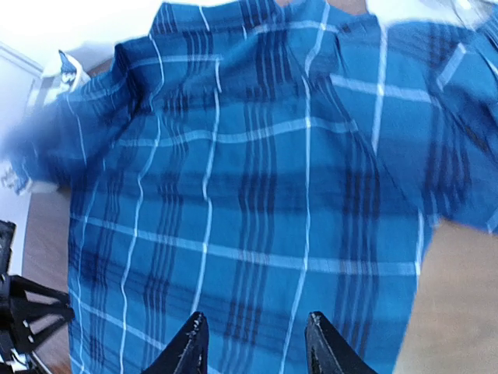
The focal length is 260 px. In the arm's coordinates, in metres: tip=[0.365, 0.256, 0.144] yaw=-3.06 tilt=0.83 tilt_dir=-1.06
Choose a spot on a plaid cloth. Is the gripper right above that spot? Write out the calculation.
Plaid cloth: pixel (265, 160)
Where the gripper would land: (319, 295)
Error right in the picture ≈ -0.042 m
Error up in the picture ≈ 0.124 m
Picture right, in the arm's axes = (cos(yaw), sin(yaw)) = (cos(-3.06), sin(-3.06)) = (-0.997, -0.082)
Picture up, in the arm's axes = (-sin(yaw), cos(yaw)) = (0.082, -0.997)
Move = error right × picture right + error up × picture up = -0.042 × (-0.997, -0.082) + 0.124 × (0.082, -0.997) = (0.052, -0.120) m
Target = tip + move = (0.365, 0.256) + (0.052, -0.120) = (0.417, 0.136) m
Distance to move = √(0.052² + (-0.120)²) = 0.131 m
Lined up (within 0.02 m)? 0.131 ≥ 0.02, so no
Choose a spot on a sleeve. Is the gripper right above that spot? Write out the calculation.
Sleeve: pixel (61, 139)
Where the gripper would land: (319, 295)
Error right in the picture ≈ -0.332 m
Error up in the picture ≈ 0.192 m
Picture right, in the arm's axes = (cos(yaw), sin(yaw)) = (cos(-3.06), sin(-3.06)) = (-0.997, -0.082)
Picture up, in the arm's axes = (-sin(yaw), cos(yaw)) = (0.082, -0.997)
Move = error right × picture right + error up × picture up = -0.332 × (-0.997, -0.082) + 0.192 × (0.082, -0.997) = (0.347, -0.164) m
Target = tip + move = (0.365, 0.256) + (0.347, -0.164) = (0.712, 0.092) m
Distance to move = √(0.347² + (-0.164)²) = 0.384 m
Lined up (within 0.02 m)? 0.384 ≥ 0.02, so no
